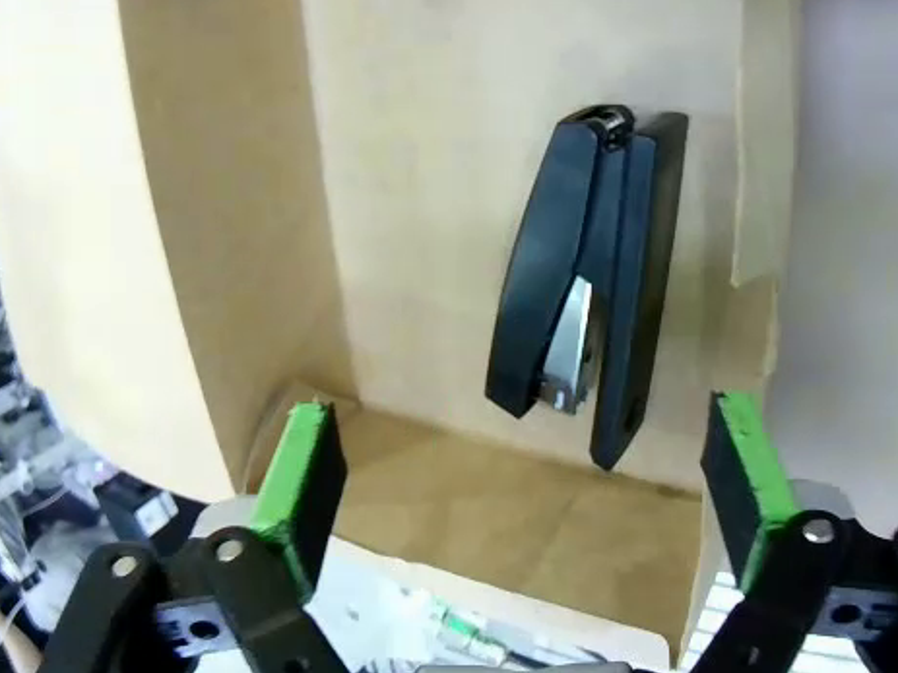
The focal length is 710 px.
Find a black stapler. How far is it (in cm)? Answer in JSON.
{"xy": [580, 313], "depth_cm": 22.8}
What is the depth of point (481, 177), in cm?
25.2
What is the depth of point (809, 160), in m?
0.196
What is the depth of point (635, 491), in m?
0.259
